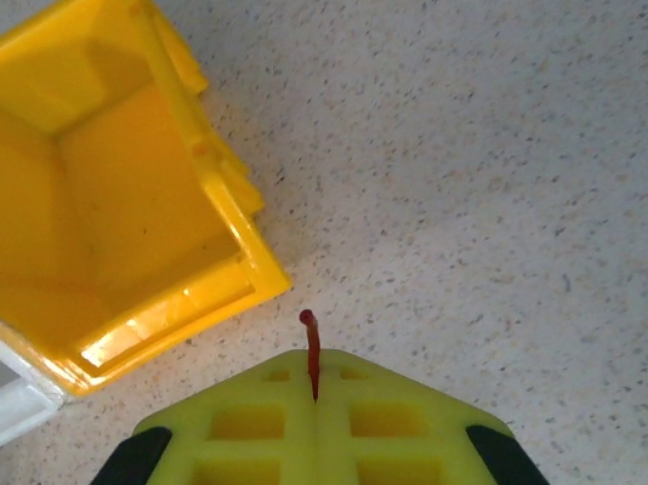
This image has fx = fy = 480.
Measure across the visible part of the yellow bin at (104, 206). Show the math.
True span ≈ 17.7 cm
Edge pixels: (6, 34), (167, 347)
Span in pixels = √((167 - 6)² + (347 - 34)²) = 352 px
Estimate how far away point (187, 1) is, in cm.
32.5
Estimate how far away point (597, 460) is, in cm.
19.4
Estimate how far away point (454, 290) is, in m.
0.228
